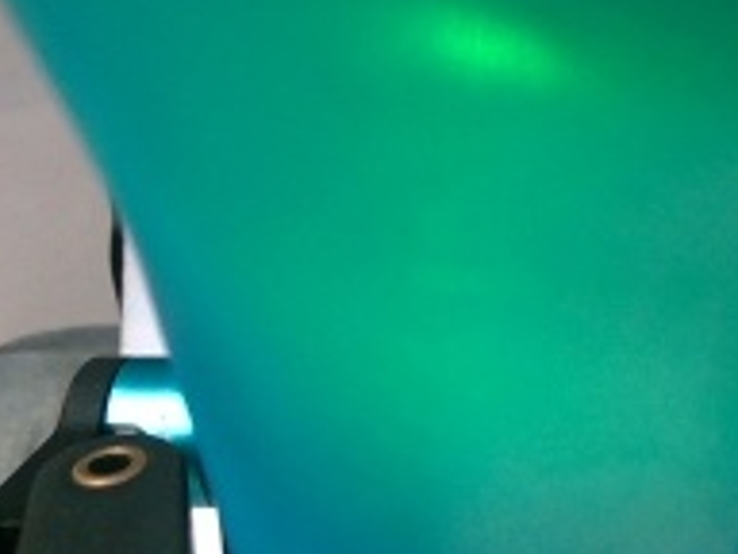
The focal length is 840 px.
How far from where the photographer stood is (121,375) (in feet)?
0.322

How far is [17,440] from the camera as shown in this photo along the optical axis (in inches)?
14.05

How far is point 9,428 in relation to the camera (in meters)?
0.361

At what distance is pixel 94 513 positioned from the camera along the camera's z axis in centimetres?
7.4

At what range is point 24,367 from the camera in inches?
15.71

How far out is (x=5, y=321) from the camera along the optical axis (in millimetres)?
1210

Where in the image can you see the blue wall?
(620, 267)

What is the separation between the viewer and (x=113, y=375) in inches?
3.87

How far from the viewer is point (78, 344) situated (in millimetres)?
422
